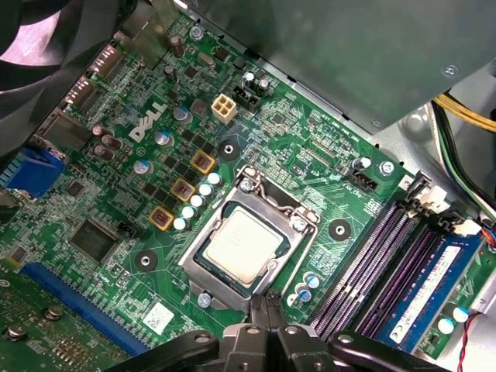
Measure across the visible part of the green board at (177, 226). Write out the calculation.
True span ≈ 15.9 cm
Edge pixels: (114, 318), (279, 81)
Span in pixels = √((279 - 114)² + (318 - 81)²) = 289 px
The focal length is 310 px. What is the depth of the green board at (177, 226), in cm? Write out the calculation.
Depth = focal length · true span / span in pixels = 310 · 15.9 / 289 = 17.1 cm
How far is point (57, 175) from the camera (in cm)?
16.7
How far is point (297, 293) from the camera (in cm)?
16.2
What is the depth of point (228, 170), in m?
0.169
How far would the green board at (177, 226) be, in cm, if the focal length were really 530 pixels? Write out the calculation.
Depth = focal length · true span / span in pixels = 530 · 15.9 / 289 = 29.2 cm
